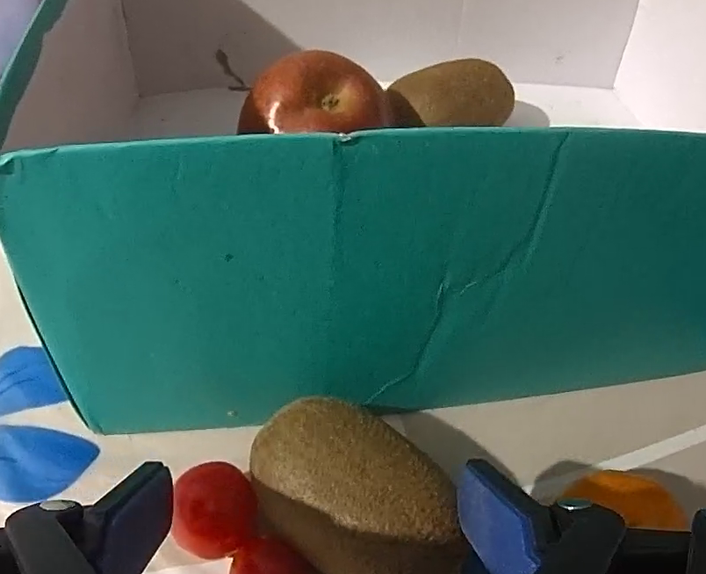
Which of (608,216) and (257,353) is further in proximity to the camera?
(257,353)

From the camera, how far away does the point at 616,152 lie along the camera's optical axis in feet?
0.451

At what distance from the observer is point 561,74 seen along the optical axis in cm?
35.5

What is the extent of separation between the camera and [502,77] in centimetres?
30.2

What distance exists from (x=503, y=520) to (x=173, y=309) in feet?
0.300

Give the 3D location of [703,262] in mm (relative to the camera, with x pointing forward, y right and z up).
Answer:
(174, 103, 8)

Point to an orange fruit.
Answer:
(627,507)

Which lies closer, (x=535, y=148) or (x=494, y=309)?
(x=535, y=148)

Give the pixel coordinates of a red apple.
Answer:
[315, 98]

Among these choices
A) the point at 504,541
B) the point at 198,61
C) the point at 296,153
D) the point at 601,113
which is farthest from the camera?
the point at 601,113

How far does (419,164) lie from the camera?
13.3cm

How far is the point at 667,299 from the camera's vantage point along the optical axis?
0.606 feet

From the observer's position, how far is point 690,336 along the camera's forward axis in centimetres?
20.5

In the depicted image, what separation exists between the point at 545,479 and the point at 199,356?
4.46 inches

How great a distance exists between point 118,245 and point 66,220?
13 mm

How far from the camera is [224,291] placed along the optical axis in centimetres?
15.3

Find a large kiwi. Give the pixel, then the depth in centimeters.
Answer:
(356, 510), 15.1 centimeters

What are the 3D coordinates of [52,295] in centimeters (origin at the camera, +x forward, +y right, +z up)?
(14.6, -7.2, -0.2)

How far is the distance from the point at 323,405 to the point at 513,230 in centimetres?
6.6

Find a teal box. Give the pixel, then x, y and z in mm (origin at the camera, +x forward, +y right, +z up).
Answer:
[399, 279], at (158, 11, 2)

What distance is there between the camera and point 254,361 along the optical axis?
0.575ft
